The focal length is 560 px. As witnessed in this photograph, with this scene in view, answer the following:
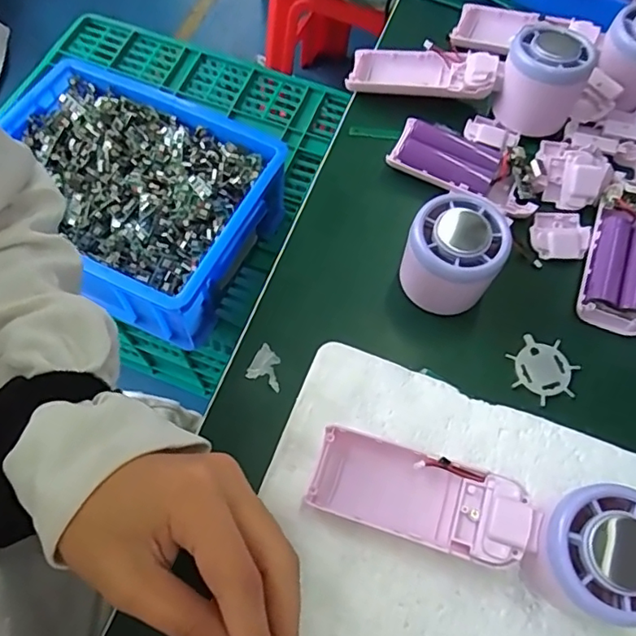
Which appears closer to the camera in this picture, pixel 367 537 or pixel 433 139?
pixel 367 537

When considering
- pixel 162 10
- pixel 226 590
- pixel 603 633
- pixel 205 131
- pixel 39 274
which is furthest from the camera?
pixel 162 10

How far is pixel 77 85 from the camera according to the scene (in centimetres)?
72.9

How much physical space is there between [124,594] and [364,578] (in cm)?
11.4

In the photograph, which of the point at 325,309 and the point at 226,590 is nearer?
the point at 226,590

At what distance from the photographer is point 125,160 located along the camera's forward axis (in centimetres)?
69.4

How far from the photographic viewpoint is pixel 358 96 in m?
0.42

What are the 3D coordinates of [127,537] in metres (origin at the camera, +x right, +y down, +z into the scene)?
(-0.080, 0.092, 0.234)

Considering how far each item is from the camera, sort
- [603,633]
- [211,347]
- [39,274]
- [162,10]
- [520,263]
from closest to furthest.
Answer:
[603,633]
[39,274]
[520,263]
[211,347]
[162,10]

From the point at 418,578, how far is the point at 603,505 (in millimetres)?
95

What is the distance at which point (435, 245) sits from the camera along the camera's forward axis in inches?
12.24

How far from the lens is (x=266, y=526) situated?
0.811 feet

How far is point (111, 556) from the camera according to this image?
0.770ft

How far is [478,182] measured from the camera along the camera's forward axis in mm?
373

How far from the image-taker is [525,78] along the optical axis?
37.1cm

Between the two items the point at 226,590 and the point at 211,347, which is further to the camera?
the point at 211,347

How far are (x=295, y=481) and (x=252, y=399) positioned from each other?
2.22 inches

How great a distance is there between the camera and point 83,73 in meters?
0.72

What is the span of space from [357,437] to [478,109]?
26.7 centimetres

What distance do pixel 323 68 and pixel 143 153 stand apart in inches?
37.00

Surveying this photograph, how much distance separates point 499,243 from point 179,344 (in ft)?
1.54

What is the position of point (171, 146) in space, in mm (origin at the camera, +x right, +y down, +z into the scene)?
(-181, -211, 689)

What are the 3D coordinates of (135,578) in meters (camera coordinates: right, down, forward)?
(-0.076, 0.109, 0.233)
